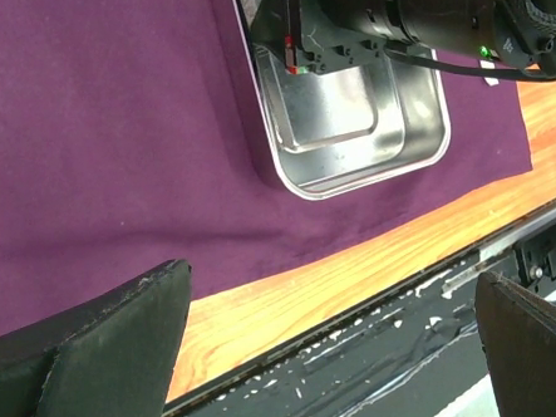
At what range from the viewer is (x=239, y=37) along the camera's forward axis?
0.333 m

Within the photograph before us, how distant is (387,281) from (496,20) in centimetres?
26.6

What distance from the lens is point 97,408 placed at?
0.096 m

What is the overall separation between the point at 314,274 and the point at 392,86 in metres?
0.169

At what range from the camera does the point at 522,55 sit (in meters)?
0.177

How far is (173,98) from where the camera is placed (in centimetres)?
31.6

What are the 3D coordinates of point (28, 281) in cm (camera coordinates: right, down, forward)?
(-13.3, 4.0, 27.7)

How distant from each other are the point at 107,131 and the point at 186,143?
0.047 m

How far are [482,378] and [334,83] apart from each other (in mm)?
310

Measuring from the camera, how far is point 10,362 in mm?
75

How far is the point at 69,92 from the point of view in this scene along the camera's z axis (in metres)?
0.290

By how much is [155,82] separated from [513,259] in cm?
38.1

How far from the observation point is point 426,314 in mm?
422

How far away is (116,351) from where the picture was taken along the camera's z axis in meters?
0.104

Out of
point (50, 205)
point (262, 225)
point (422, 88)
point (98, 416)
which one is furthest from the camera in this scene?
point (422, 88)

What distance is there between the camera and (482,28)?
0.172 m

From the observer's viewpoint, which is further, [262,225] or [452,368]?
[452,368]

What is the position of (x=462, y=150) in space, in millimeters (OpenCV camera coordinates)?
(165, -52, 425)

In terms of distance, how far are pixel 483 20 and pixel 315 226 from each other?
8.24 inches

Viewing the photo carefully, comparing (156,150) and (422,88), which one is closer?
(156,150)

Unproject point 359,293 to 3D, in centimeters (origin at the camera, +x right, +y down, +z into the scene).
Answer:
(6.5, 6.8, 38.7)

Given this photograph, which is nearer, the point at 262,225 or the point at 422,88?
the point at 262,225

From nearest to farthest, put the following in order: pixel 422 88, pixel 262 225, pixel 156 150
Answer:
1. pixel 156 150
2. pixel 262 225
3. pixel 422 88
